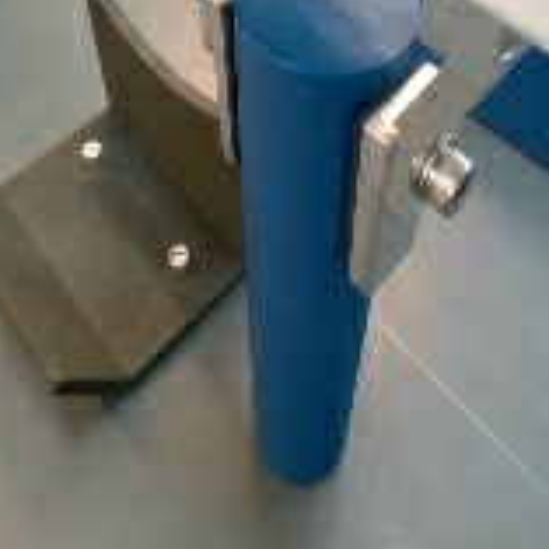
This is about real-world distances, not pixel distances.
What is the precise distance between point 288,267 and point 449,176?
0.049 meters

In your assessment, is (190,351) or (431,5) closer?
(431,5)

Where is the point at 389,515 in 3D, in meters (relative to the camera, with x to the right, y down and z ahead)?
(0.047, 0.073, 0.216)

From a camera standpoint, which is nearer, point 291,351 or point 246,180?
point 246,180

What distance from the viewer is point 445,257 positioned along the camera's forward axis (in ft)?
0.912

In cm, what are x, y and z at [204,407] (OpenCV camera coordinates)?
(-3.0, 4.4, 23.8)

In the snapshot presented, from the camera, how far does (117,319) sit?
9.88 inches

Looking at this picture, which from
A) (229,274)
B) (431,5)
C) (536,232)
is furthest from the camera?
(536,232)

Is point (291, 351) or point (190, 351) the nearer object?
point (291, 351)

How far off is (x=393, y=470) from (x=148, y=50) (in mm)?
181

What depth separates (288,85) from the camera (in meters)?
0.112

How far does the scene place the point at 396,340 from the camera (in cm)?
25.4

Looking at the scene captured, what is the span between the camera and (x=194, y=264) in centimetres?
26.6

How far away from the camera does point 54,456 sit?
228mm

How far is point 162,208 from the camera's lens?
0.283 metres

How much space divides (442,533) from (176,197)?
0.175 metres

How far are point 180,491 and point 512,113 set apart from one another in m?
0.236

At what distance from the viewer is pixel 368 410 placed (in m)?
0.238

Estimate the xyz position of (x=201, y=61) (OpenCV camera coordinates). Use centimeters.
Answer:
(-4.6, -10.1, 34.9)

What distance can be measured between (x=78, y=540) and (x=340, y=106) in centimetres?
17.0

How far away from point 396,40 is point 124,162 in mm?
213

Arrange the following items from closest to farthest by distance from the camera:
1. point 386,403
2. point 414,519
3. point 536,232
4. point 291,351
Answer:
point 291,351
point 414,519
point 386,403
point 536,232

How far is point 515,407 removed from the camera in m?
0.239
